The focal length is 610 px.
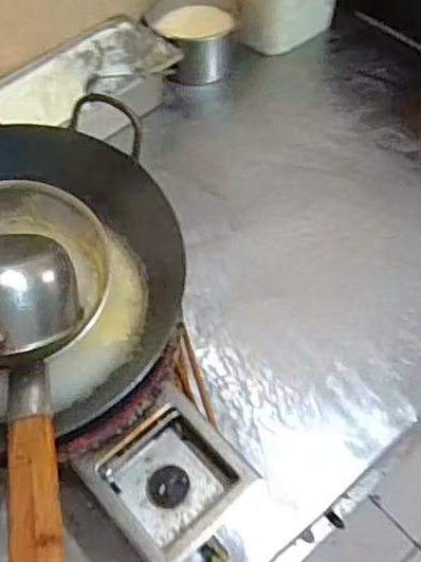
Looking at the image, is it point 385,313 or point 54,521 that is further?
point 385,313

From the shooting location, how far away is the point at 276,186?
0.987 metres

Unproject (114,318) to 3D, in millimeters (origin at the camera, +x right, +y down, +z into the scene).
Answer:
(-106, 41, 676)

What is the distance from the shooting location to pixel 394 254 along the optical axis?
90.3 cm

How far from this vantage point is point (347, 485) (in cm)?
73.2

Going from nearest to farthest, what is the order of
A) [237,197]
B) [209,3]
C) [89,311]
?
[89,311] < [237,197] < [209,3]

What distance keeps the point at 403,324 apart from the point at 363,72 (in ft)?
1.716

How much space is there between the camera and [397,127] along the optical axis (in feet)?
3.343

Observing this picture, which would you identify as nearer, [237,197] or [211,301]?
[211,301]

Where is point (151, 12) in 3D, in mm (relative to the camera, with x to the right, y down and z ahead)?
(-110, -501, 1130)

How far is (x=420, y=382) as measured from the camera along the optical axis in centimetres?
78.9

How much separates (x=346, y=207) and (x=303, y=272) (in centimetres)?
14.2

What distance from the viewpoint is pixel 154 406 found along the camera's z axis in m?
0.650

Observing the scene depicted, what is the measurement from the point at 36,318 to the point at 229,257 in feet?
1.152

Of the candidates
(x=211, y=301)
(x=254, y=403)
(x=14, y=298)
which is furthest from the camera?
(x=211, y=301)

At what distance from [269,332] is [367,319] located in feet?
0.429

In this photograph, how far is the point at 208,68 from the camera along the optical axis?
1106 millimetres

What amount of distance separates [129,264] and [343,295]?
1.020ft

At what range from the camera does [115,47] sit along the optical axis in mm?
1086

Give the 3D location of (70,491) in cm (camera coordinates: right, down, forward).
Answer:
(-16.6, 24.8, 71.9)

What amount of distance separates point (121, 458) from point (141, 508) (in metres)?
0.053

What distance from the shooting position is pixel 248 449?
73.9cm

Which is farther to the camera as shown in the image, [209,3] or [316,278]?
[209,3]
